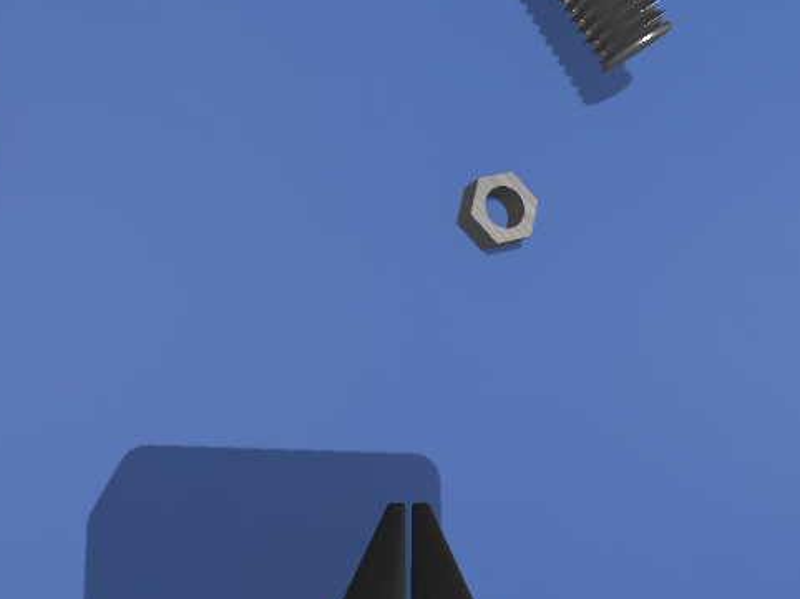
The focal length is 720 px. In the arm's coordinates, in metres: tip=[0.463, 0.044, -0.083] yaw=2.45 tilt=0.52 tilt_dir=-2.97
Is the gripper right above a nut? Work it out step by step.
Nut: pixel (512, 203)
Where the gripper would land: (389, 530)
Error right in the image ≈ 0.024 m
Error up in the image ≈ 0.060 m
Image right, in the arm's axes = (cos(yaw), sin(yaw)) = (cos(2.45), sin(2.45)) = (-0.770, 0.638)
Image up, in the arm's axes = (-sin(yaw), cos(yaw)) = (-0.638, -0.770)
Move = error right * image right + error up * image up = 0.024 * (-0.770, 0.638) + 0.060 * (-0.638, -0.770) = (-0.057, -0.031) m
Target = tip + move = (0.463, 0.044) + (-0.057, -0.031) = (0.406, 0.013) m
Length of the move = sqrt((-0.057)^2 + (-0.031)^2) = 0.065 m
Lined up (within 0.02 m)? 0.065 >= 0.02, so no
